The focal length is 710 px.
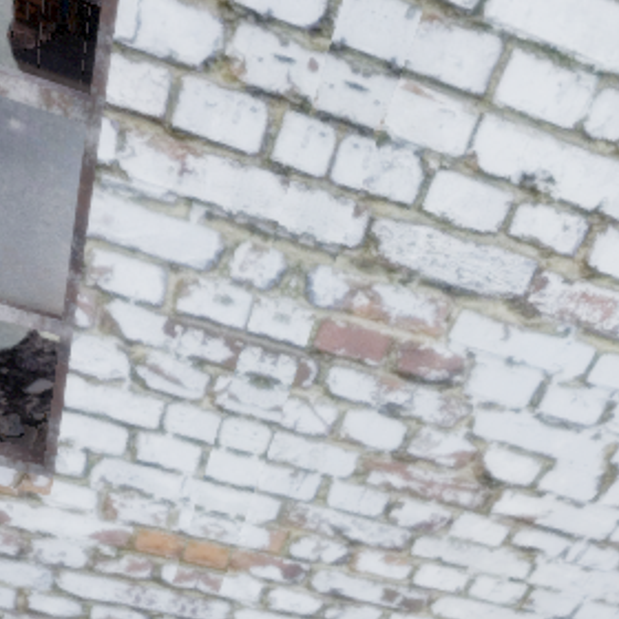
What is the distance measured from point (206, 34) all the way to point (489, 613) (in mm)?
3712

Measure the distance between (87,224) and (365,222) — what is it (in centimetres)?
130

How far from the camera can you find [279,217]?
3276 mm

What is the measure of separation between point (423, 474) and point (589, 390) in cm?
100

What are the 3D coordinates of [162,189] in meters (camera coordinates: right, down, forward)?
(-0.63, -0.49, 3.23)

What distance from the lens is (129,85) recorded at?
306 cm

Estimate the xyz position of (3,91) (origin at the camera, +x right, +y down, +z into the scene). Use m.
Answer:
(-1.27, -0.87, 3.22)

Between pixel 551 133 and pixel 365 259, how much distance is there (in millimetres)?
942

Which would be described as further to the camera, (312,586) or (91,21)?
(91,21)

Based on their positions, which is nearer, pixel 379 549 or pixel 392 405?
pixel 392 405

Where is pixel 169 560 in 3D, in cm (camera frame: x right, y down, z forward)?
(-86, 156, 419)

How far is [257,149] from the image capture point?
10.3ft

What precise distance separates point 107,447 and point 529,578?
8.89ft

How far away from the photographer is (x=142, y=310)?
3479 millimetres

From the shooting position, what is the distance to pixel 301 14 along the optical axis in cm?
294

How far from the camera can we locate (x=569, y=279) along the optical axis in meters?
3.38

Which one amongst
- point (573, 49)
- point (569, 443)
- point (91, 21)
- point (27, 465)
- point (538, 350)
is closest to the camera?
point (573, 49)

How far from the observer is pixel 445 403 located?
3.68 metres

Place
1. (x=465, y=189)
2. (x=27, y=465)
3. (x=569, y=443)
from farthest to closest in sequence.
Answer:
(x=27, y=465) → (x=569, y=443) → (x=465, y=189)

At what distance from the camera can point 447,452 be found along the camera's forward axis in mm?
3818

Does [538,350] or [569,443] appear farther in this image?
[569,443]

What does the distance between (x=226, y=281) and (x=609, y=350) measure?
6.34ft

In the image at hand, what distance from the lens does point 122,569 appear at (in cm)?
423
